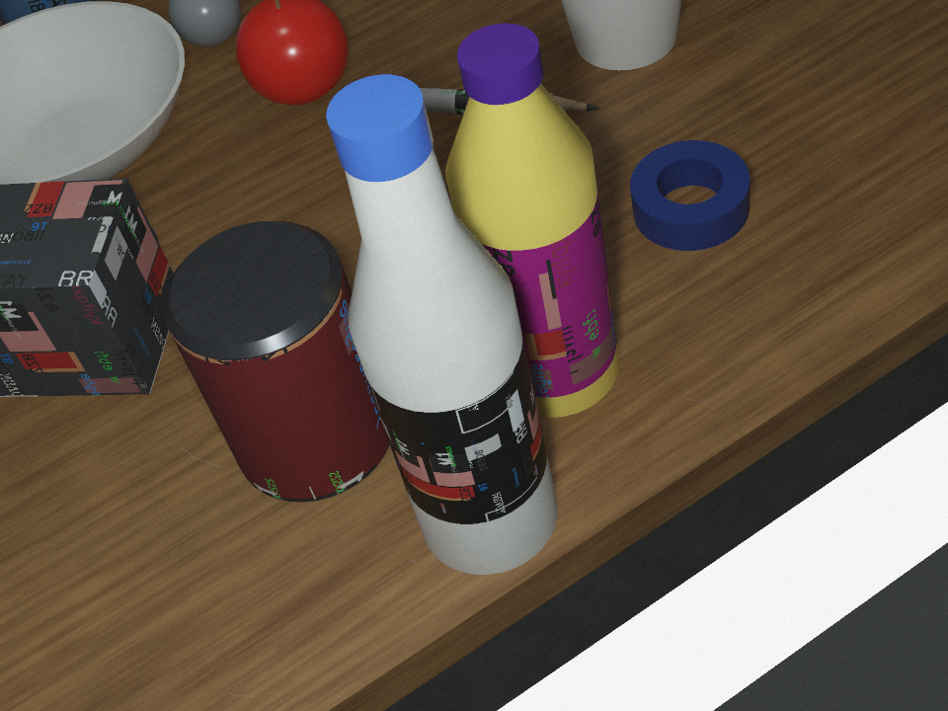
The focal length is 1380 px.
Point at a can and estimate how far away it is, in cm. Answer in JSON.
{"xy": [277, 357], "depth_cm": 53.5}
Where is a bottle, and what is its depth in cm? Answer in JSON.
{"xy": [535, 215], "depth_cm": 52.4}
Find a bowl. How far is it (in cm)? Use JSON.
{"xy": [84, 90], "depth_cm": 82.1}
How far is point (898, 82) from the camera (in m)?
0.723
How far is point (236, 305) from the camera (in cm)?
54.5
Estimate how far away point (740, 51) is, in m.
0.758
